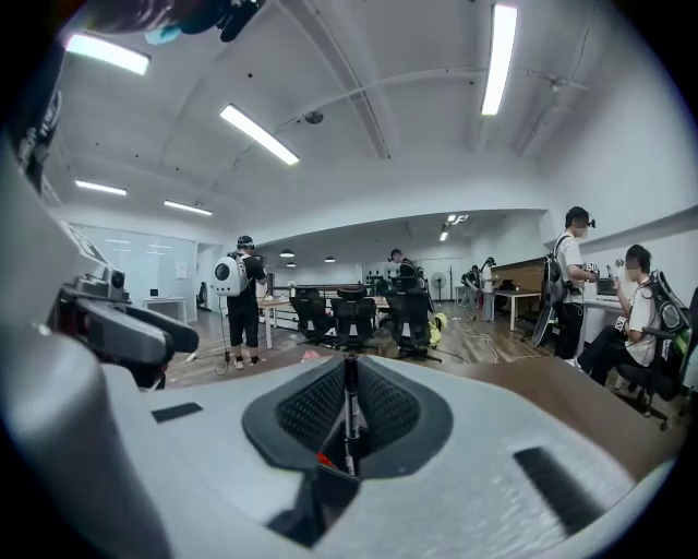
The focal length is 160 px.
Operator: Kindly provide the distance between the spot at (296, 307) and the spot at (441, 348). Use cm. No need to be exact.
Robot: 230 cm
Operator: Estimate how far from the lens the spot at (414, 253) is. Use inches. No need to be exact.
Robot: 197 in
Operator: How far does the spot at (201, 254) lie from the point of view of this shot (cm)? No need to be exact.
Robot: 520 cm
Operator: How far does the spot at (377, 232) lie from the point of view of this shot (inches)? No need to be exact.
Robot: 184 in
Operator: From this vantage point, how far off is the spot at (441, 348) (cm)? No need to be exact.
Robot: 227 cm
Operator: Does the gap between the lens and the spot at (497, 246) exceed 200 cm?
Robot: yes
